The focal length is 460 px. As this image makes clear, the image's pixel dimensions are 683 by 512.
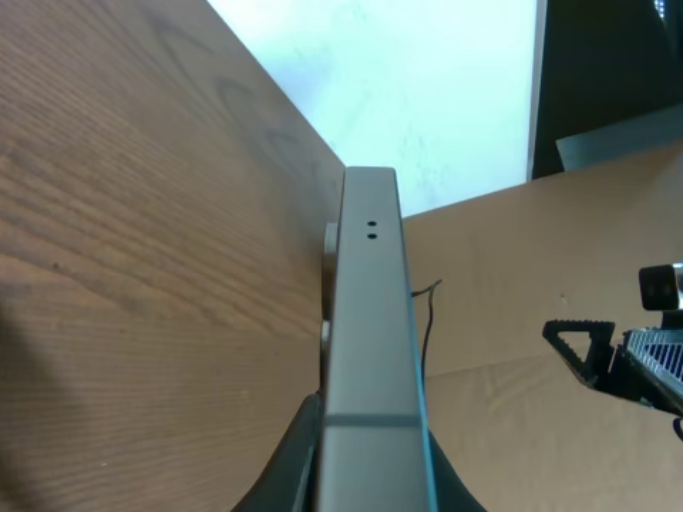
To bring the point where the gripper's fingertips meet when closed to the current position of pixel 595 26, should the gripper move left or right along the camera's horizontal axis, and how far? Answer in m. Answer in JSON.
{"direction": "right", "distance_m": 0.405}

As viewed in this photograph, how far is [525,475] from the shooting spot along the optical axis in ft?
3.23

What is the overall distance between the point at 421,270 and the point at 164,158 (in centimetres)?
88.4

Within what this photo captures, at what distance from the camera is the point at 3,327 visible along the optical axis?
217mm

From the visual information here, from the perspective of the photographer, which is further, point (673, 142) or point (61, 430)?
point (673, 142)

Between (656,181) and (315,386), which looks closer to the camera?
(315,386)

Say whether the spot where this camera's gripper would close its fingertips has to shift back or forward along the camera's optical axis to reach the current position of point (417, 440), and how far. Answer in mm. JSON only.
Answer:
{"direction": "back", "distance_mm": 36}

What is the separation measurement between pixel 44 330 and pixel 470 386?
986 mm

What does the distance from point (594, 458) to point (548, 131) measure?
2.346 ft

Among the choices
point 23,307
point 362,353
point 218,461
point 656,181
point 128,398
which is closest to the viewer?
point 362,353

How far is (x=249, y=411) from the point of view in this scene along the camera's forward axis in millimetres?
385

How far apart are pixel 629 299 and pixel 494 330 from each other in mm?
303

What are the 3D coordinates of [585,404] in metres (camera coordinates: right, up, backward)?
(0.533, -0.325, -0.969)

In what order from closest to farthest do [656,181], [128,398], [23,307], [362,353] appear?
[362,353] < [23,307] < [128,398] < [656,181]

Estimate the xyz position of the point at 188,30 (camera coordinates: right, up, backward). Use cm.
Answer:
(-14.5, 21.5, -44.9)

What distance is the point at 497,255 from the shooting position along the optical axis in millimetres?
1111

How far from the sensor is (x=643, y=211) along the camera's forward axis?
1008 millimetres

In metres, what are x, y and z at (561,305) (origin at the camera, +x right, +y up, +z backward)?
(0.508, -0.114, -1.032)

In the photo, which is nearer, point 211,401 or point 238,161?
point 211,401

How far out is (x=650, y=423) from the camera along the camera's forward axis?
91.6 cm

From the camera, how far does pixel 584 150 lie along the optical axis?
42.93 inches

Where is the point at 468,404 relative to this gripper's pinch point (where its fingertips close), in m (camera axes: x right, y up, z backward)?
(0.293, -0.315, -0.968)

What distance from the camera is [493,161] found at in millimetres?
988

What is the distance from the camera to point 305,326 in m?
0.54

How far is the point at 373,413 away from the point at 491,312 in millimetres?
1091

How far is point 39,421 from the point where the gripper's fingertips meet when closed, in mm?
197

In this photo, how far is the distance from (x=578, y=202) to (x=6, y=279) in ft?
3.67
